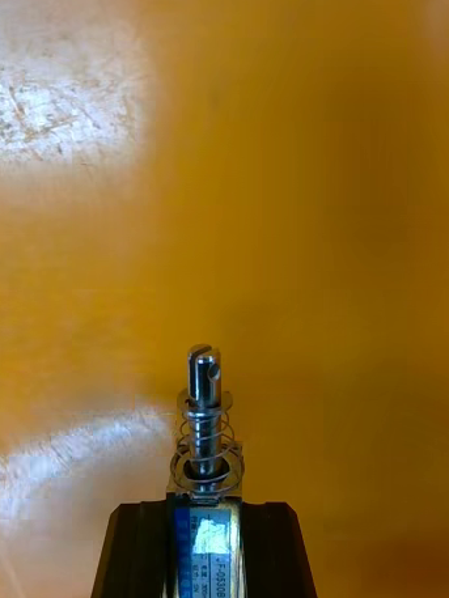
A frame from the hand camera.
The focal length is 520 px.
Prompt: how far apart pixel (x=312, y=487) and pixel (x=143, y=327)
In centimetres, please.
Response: 6.4 centimeters

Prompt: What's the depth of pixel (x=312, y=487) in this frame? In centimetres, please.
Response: 13.9 centimeters

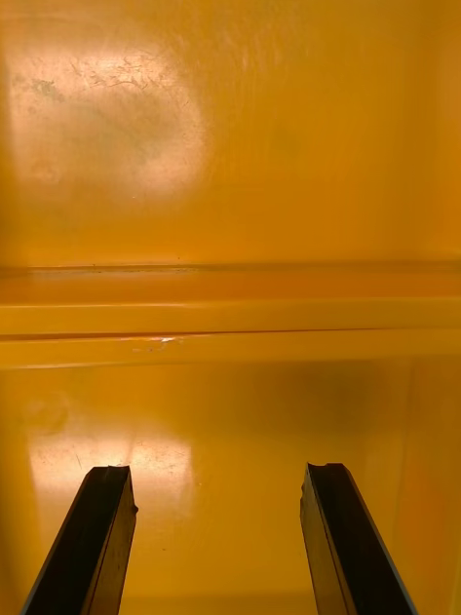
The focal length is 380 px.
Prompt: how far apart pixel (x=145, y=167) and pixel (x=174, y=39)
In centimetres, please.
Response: 6.8 centimeters

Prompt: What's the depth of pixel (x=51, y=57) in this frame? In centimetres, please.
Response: 19.9 centimeters

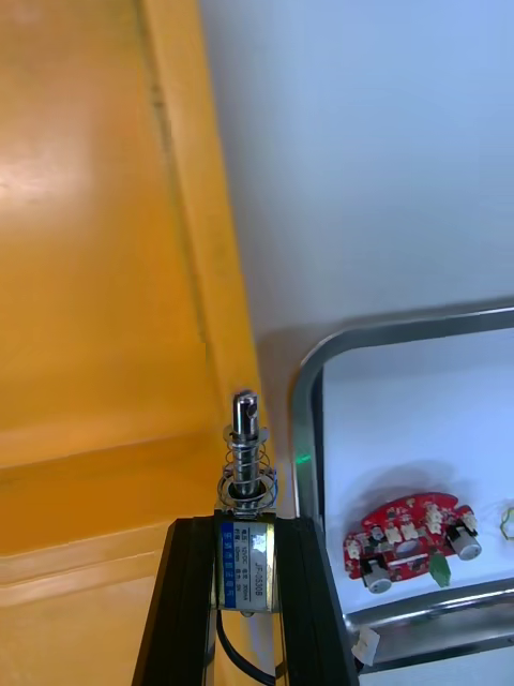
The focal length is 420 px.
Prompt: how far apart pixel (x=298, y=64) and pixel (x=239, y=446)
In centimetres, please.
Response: 18.6 centimeters

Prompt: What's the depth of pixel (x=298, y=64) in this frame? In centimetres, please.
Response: 19.9 centimeters

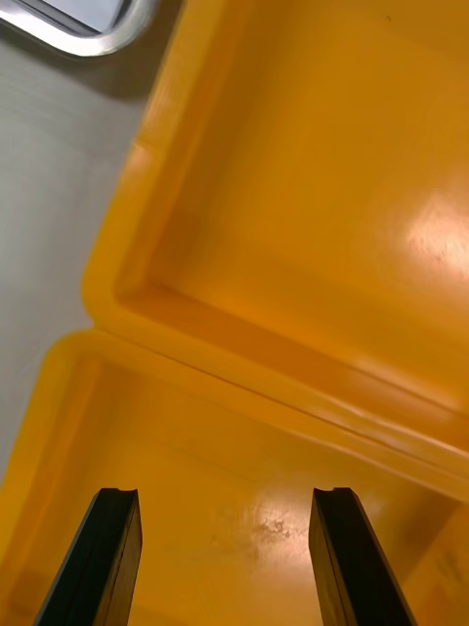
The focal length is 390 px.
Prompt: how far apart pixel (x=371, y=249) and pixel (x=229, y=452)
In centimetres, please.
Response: 17.8 centimeters

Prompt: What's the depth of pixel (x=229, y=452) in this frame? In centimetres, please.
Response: 29.1 centimeters

